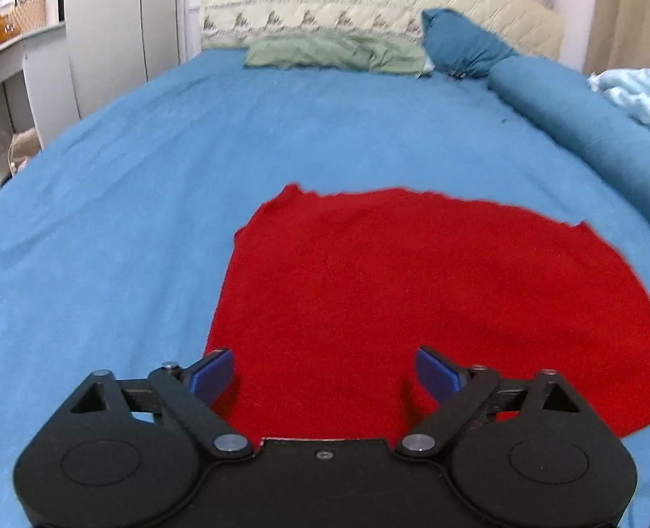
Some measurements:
Tell me the distance from the camera to the red garment at pixel (413, 290).

around 0.22 m

Length of the straight line joining the spot at pixel (248, 93) and the spot at pixel (210, 259)?

around 0.52 m

What's the range from the camera to the spot at pixel (428, 203)?

around 0.30 m

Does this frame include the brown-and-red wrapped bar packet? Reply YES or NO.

NO

The green pillow at pixel (337, 54) — depth?

around 0.87 m

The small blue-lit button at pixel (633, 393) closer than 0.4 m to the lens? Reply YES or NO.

This photo doesn't show any small blue-lit button.

Locate a blue pillow with one point.

(460, 42)

blue bed sheet visible? Reply YES or NO.

YES

